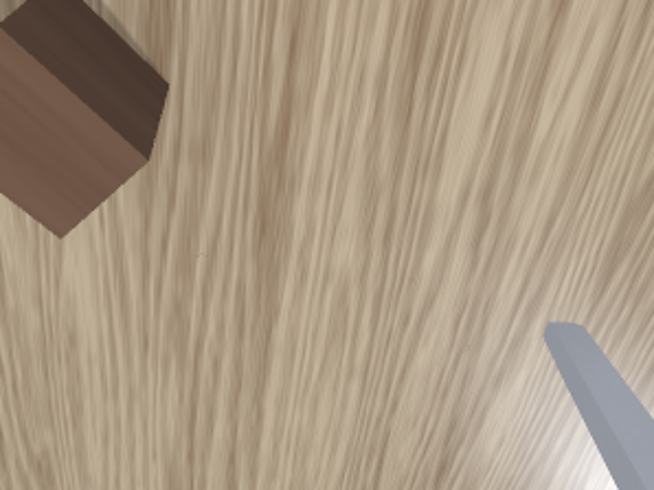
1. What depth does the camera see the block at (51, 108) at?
10.1 centimeters.
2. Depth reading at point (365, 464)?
22.0 centimeters.
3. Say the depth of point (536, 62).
14.8 centimeters.
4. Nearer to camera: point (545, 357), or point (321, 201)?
Point (321, 201).
